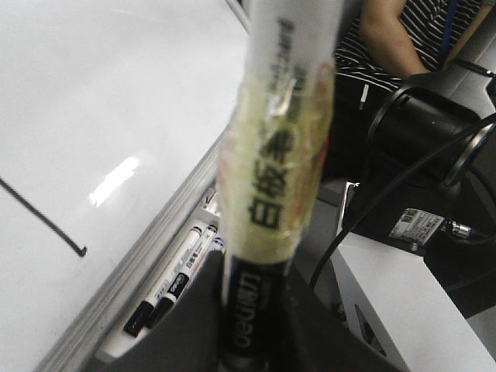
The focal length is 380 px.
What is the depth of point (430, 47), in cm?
102.3
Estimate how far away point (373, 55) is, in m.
1.003
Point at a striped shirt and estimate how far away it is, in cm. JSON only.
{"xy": [424, 32], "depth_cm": 101.5}
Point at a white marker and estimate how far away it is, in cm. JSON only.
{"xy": [279, 155], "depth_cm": 7.4}
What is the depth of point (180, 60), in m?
0.346
